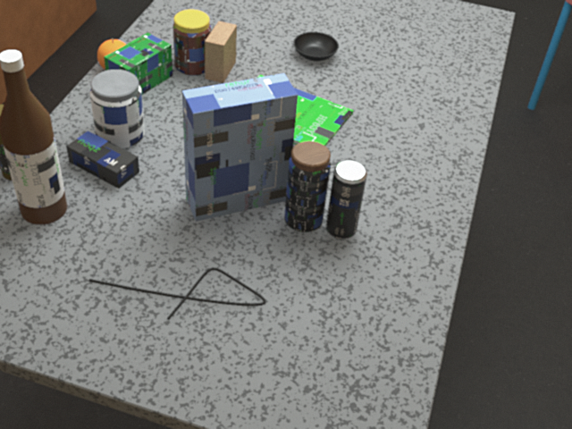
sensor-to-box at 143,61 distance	1.5 metres
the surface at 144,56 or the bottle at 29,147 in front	the bottle at 29,147
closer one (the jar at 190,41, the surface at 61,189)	the surface at 61,189
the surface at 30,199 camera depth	1.2 metres
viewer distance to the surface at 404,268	1.2 metres
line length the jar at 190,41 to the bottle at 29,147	0.5 metres
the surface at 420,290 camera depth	1.2 metres
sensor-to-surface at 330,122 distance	1.5 metres
